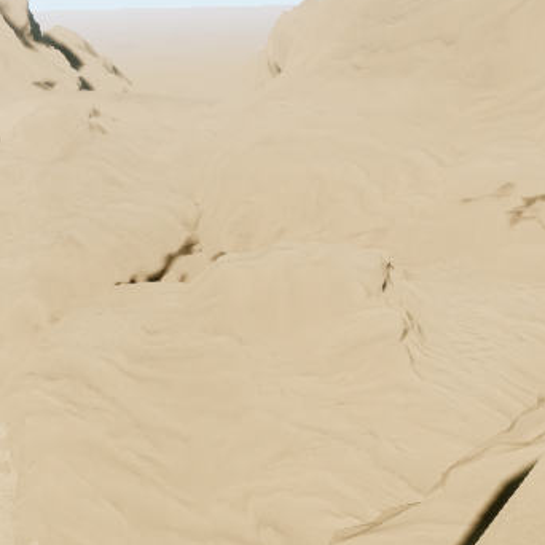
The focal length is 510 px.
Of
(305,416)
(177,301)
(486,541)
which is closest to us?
(486,541)

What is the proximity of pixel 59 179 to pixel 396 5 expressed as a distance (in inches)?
840

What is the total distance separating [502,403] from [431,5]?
2070cm

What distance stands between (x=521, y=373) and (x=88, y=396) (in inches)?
623

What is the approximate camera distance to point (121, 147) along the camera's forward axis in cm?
3585

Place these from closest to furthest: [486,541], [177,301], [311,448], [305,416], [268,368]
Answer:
[486,541] → [311,448] → [305,416] → [268,368] → [177,301]

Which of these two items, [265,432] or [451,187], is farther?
[451,187]

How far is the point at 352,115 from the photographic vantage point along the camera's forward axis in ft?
89.0

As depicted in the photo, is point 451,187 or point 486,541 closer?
point 486,541

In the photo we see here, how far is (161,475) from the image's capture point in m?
18.3

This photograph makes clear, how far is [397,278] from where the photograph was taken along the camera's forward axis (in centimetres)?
2105

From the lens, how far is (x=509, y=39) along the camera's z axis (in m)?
27.0

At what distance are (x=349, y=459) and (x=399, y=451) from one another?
1468mm

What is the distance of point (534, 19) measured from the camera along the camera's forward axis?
86.3ft

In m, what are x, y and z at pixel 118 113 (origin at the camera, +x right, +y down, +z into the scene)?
(-23.15, -23.01, 77.47)

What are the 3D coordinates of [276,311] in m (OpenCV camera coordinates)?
(0.06, 1.63, 20.42)

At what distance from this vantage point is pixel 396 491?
45.8 feet

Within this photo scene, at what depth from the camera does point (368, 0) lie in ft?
103

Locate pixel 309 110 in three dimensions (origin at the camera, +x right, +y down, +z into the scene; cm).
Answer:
(154, -770, 2765)

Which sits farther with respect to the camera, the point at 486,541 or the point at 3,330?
the point at 3,330

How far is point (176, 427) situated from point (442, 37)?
72.7 ft

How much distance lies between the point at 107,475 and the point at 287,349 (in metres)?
8.81

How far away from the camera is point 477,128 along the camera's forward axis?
26330 mm
